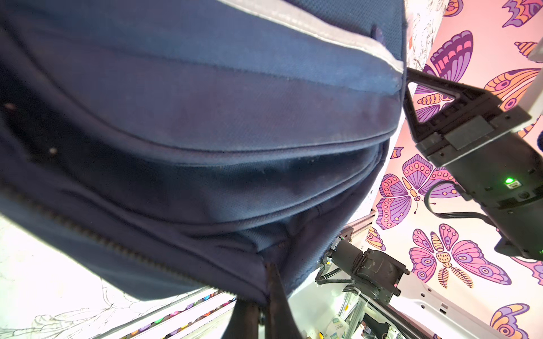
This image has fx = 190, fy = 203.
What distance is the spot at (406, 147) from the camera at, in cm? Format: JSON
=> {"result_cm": 63.6}
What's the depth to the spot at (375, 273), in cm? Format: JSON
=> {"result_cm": 39.0}
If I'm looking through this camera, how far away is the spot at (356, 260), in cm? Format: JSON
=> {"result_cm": 43.5}
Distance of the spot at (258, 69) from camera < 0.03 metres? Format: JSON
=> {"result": false}
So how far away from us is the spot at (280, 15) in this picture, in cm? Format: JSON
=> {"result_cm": 7.0}
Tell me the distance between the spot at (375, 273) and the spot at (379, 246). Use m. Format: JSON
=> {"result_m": 0.370}
